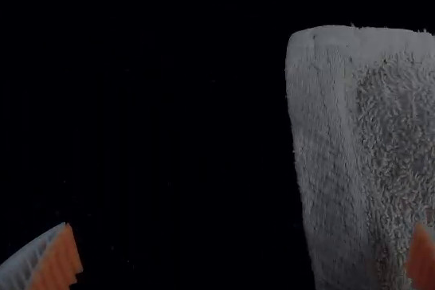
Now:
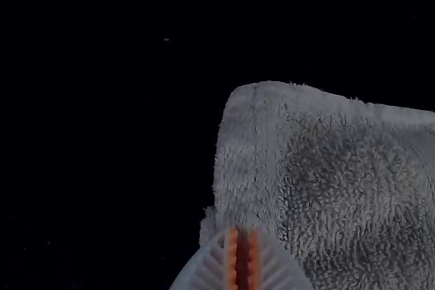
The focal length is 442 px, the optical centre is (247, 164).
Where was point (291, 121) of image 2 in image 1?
moved
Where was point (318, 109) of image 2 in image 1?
moved
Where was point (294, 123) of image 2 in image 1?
moved
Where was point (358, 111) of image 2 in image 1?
moved
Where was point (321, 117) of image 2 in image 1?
moved
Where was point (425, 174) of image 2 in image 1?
out of view
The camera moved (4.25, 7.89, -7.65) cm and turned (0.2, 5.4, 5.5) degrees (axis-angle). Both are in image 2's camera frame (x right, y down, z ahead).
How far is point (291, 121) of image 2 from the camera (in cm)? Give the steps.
In image 1: it moved, so can't triangulate
Depth by eye ≈ 15.9 cm
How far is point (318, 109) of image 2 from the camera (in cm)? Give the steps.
In image 1: it moved, so can't triangulate
Depth by eye ≈ 16.2 cm
